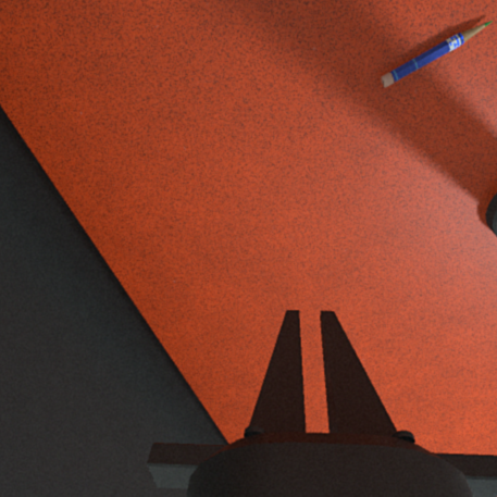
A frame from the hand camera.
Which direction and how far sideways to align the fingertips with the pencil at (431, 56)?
11.7 centimeters to the right
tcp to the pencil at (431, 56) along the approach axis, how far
25.2 centimeters
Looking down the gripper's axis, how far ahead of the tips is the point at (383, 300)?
28.0 centimeters
